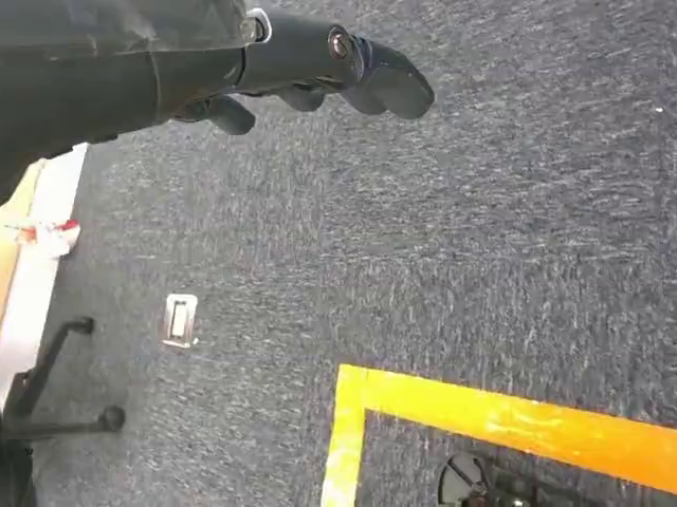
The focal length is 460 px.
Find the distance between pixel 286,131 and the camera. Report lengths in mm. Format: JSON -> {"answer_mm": 884}
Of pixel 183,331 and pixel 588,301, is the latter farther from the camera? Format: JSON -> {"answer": false}
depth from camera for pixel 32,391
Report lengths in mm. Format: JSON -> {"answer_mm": 1052}
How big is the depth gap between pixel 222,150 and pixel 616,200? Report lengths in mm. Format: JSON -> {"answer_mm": 505}
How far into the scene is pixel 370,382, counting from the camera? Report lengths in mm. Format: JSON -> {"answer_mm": 648}
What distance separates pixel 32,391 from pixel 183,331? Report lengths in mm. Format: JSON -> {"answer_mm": 449}
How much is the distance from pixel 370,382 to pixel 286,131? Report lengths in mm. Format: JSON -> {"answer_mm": 507}
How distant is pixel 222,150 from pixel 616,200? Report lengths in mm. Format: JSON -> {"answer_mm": 774}
